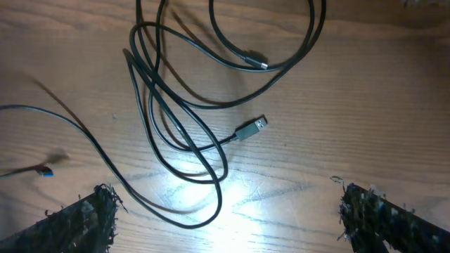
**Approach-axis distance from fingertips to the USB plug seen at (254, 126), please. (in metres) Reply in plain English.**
About 0.183 m, forward only.

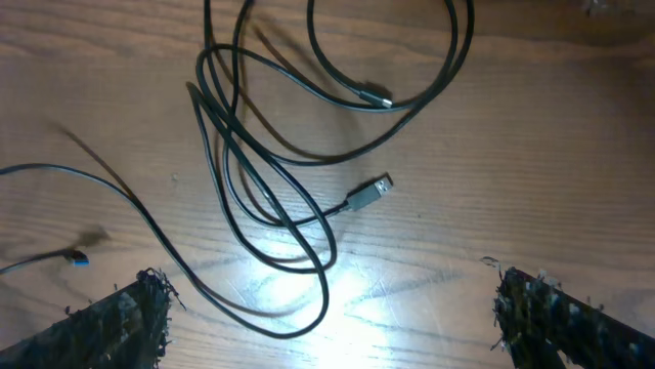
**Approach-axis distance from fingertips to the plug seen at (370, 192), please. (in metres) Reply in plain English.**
About 0.185 m, forward only.

